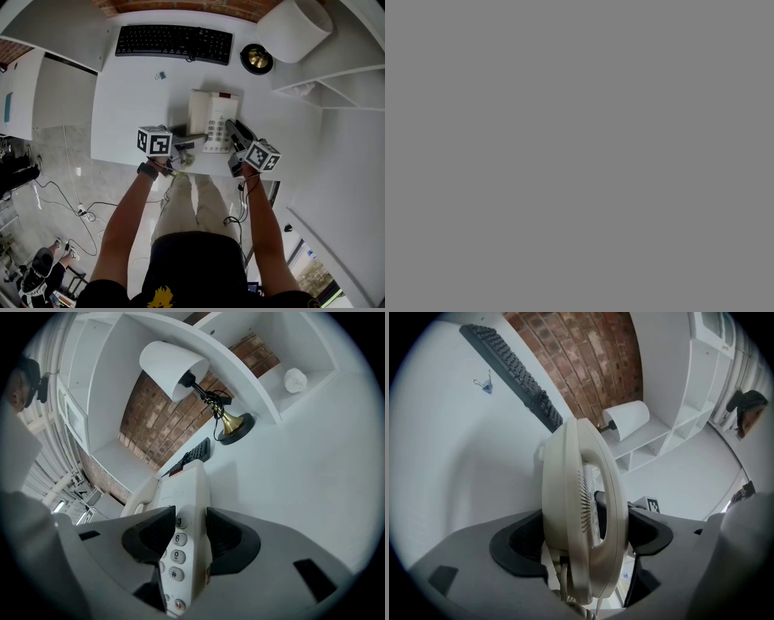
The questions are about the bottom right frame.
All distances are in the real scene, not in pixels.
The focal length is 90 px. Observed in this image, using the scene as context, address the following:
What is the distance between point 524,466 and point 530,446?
52mm

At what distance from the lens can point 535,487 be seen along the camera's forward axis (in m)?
0.146

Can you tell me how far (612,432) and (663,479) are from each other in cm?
81.4

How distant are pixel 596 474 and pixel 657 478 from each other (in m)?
0.736

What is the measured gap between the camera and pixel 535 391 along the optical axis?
0.647 ft

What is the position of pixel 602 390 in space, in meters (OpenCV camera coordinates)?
(0.098, -0.402, 0.406)

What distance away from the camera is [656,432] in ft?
1.220

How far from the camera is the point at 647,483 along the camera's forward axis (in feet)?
2.703

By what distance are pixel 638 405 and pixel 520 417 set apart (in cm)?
41.5

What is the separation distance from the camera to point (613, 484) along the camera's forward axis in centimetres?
6.6

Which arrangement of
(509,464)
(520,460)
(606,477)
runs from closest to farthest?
(606,477)
(509,464)
(520,460)

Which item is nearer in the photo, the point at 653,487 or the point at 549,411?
the point at 549,411

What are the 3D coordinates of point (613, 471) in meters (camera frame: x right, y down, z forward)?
(0.023, 0.004, 0.068)

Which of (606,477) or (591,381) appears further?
(591,381)

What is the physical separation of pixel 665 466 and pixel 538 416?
3.823 ft

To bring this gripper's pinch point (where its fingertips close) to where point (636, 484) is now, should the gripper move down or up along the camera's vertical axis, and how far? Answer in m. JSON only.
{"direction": "down", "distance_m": 0.144}

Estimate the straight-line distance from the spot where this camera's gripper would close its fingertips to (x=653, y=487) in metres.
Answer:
0.981

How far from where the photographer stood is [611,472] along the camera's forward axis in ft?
0.225

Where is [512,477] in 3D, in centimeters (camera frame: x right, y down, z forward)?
(-10.0, 1.7, 10.9)

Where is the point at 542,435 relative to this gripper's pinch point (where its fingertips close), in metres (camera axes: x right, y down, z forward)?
(-0.118, -0.134, 0.115)

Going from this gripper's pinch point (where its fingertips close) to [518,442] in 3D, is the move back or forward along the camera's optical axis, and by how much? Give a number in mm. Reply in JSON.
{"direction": "forward", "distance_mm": 29}

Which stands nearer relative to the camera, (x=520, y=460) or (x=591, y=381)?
(x=520, y=460)

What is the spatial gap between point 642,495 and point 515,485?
1.002m

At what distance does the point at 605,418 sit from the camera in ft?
1.315

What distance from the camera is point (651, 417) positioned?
0.414m

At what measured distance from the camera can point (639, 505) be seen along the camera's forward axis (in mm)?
196

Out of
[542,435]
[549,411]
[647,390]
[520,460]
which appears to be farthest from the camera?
[647,390]
